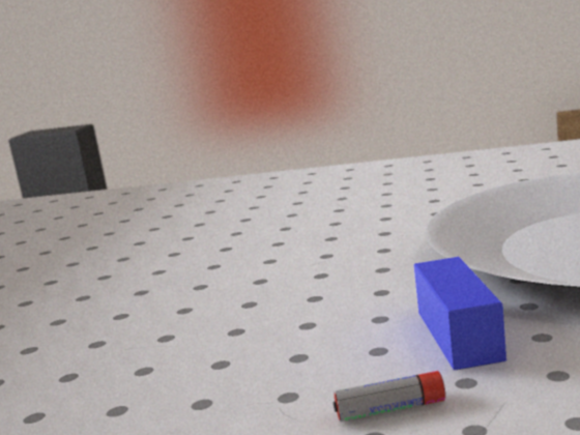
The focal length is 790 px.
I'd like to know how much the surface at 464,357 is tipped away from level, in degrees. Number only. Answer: 90
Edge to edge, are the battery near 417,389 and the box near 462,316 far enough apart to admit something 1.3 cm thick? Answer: yes
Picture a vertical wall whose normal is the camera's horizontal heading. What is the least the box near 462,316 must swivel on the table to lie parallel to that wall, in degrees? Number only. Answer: 86
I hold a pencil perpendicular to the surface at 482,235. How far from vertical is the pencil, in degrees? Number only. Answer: 21
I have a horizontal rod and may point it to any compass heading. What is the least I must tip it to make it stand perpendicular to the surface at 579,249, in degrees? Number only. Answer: 90
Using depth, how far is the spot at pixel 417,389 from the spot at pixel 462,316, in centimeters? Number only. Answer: 4.8
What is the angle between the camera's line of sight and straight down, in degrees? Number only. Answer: 75
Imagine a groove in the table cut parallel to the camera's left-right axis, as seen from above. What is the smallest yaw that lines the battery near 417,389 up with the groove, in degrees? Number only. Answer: 6
